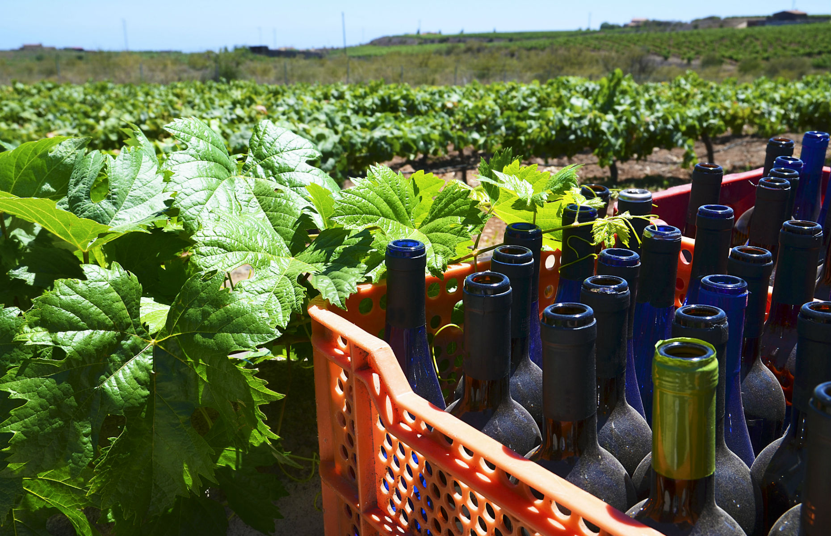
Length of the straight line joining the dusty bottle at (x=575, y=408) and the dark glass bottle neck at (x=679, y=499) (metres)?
0.070

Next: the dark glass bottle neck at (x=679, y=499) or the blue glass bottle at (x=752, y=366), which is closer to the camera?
dark glass bottle neck

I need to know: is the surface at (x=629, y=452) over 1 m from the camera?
No.

